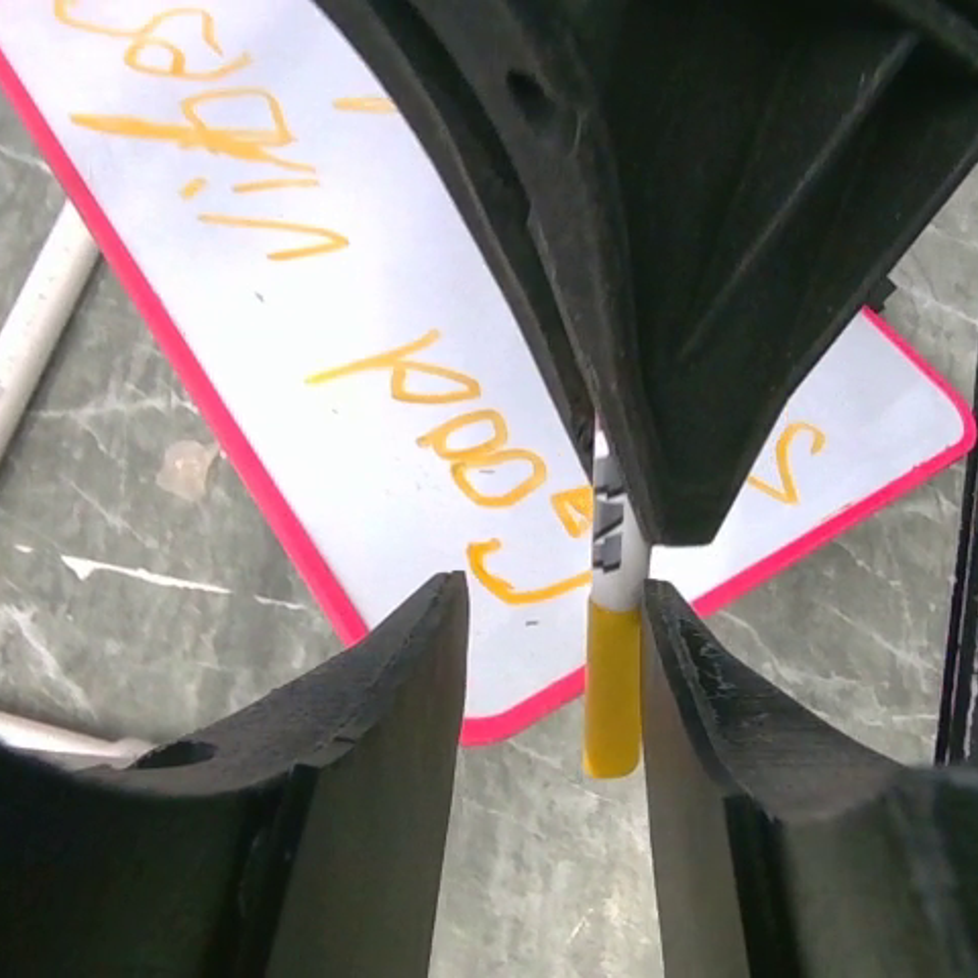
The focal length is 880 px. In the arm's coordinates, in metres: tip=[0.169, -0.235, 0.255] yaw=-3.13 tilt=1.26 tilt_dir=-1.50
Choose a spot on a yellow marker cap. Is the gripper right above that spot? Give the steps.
Yellow marker cap: pixel (614, 626)
Where the gripper would land: (676, 740)
Offset right in the image ≈ 0.009 m (measured in the arm's xy plane; from this camera angle, the point appears left of the landing spot)
Offset up in the image ≈ -0.003 m
Image right, in the arm's axes = (cos(yaw), sin(yaw)) = (cos(-3.13), sin(-3.13)) = (-1.000, -0.012)
Image up, in the arm's axes = (-sin(yaw), cos(yaw)) = (0.012, -1.000)
Move = offset right × image right + offset up × image up = 0.009 × (-1.000, -0.012) + (-0.003) × (0.012, -1.000) = (-0.009, 0.003) m
Target = tip + move = (0.169, -0.235) + (-0.009, 0.003) = (0.160, -0.232) m
Length of the move = √((-0.009)² + 0.003²) = 0.009 m
Lined up (within 0.02 m)? 0.009 < 0.02, so yes
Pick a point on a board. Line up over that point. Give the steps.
Board: pixel (223, 137)
Where the gripper would land: (676, 740)
Offset right in the image ≈ -0.150 m
Offset up in the image ≈ 0.202 m
Image right, in the arm's axes = (cos(yaw), sin(yaw)) = (cos(-3.13), sin(-3.13)) = (-1.000, -0.012)
Image up, in the arm's axes = (-sin(yaw), cos(yaw)) = (0.012, -1.000)
Move = offset right × image right + offset up × image up = -0.150 × (-1.000, -0.012) + 0.202 × (0.012, -1.000) = (0.152, -0.200) m
Target = tip + move = (0.169, -0.235) + (0.152, -0.200) = (0.321, -0.435) m
Length of the move = √(0.152² + (-0.200)²) = 0.251 m
Lined up before moving (within 0.02 m)? 0.251 ≥ 0.02, so no
